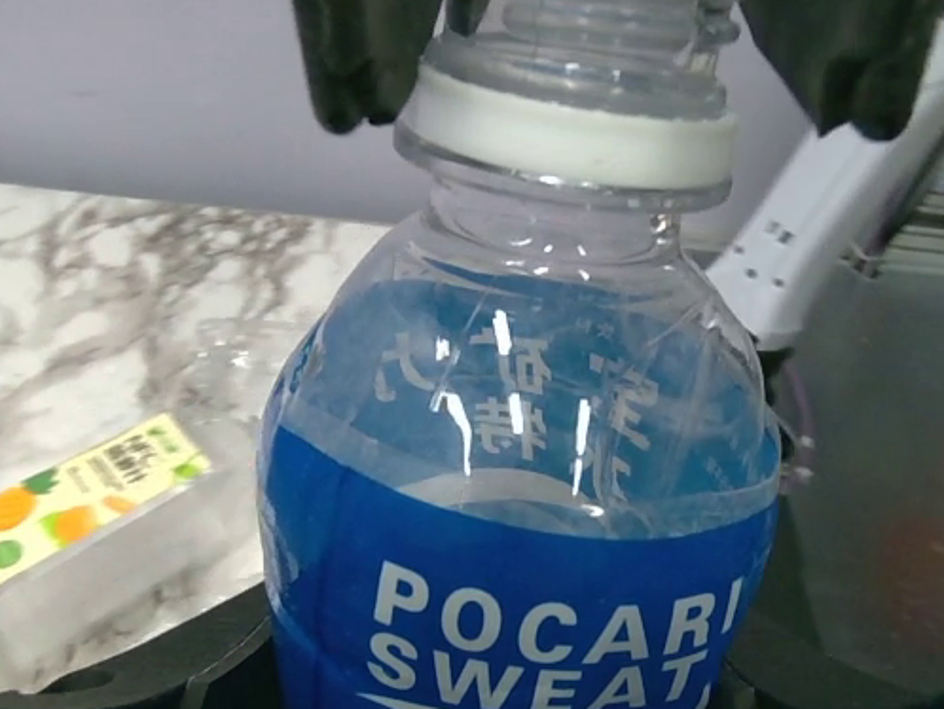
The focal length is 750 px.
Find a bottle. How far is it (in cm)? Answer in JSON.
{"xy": [518, 442], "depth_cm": 6.4}
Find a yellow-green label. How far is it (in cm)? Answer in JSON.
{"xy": [63, 503], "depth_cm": 41.1}
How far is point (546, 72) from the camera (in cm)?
6.5
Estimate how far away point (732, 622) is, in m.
0.07
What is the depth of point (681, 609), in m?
0.07
